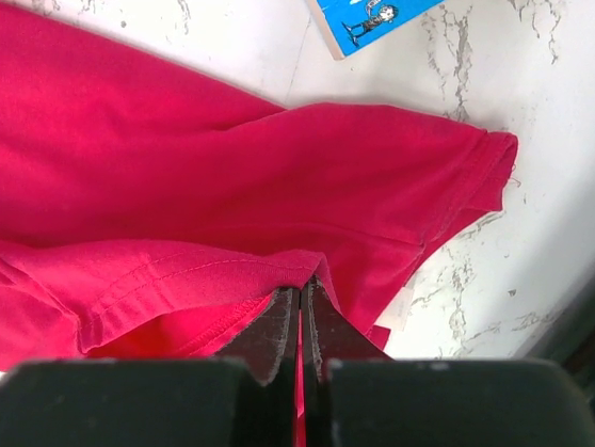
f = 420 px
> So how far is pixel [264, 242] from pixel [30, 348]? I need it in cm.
About 14.8 cm.
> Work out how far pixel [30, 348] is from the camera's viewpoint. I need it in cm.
About 23.8 cm.
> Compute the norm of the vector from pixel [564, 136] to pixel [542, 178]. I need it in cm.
About 2.6 cm.
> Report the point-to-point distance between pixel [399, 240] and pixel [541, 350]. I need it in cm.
About 14.5 cm.
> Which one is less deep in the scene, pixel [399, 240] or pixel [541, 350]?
Pixel [399, 240].
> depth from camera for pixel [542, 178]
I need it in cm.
About 24.0 cm.
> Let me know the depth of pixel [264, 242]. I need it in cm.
About 22.6 cm.
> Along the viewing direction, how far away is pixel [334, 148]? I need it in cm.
About 21.4 cm.
